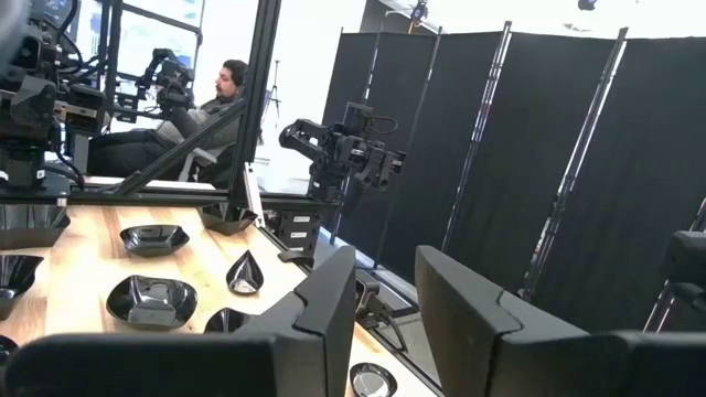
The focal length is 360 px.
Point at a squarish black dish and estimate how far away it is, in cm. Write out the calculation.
Pixel: (150, 302)
Edge pixels: (109, 298), (194, 308)
Apparent span = sqrt((194 - 109)^2 + (308 - 298)^2) = 86 px
Actual span: about 8.5 cm
Distance = focal length * actual span / apparent span = 360 * 8.5 / 86 = 35.6 cm
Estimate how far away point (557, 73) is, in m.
1.562
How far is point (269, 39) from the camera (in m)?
0.704
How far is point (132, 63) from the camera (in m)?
3.025
